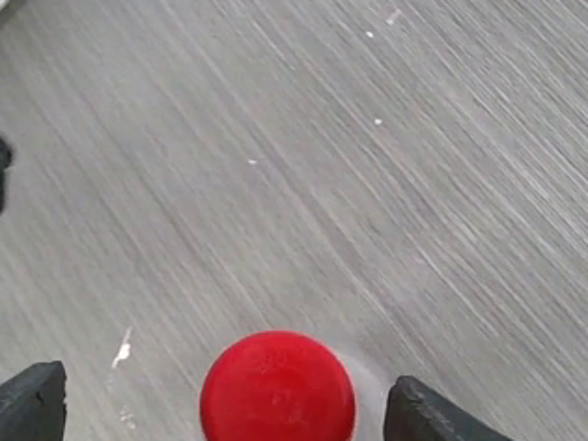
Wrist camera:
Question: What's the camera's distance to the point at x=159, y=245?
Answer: approx. 40.0 centimeters

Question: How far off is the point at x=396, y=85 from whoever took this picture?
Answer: approx. 42.5 centimeters

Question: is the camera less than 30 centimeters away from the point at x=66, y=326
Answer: no

